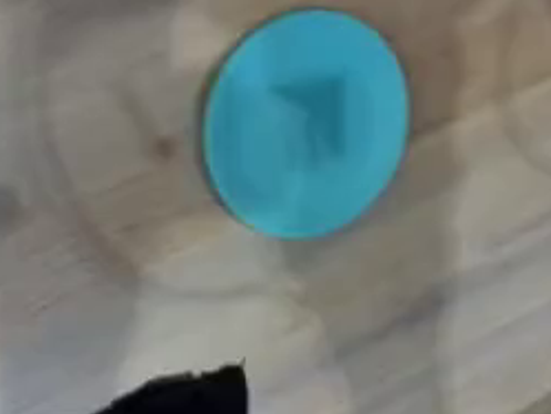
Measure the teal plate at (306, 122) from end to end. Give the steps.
Actual span ~ 11.4 cm
Opposite edges: (304, 9), (304, 237)
Span in pixels = 237 - 9 = 228 px
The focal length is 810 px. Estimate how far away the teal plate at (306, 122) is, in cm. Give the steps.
Distance from the camera = focal length * actual span / span in pixels = 810 * 11.4 / 228 = 40.5 cm
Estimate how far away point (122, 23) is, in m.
0.37
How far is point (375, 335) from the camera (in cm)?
48.8
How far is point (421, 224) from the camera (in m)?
0.47
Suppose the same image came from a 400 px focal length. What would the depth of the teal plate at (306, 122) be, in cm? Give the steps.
Distance from the camera = focal length * actual span / span in pixels = 400 * 11.4 / 228 = 20.0 cm
